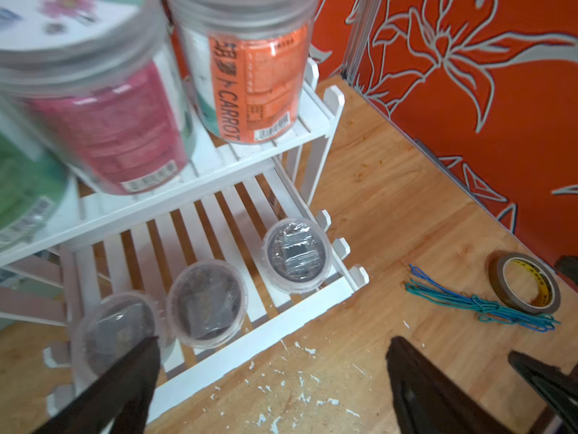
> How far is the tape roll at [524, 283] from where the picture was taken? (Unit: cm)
46.6 cm
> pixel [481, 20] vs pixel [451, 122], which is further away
pixel [451, 122]
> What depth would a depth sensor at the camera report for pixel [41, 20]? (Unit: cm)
8.7 cm
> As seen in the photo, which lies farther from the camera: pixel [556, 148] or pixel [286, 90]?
pixel [556, 148]
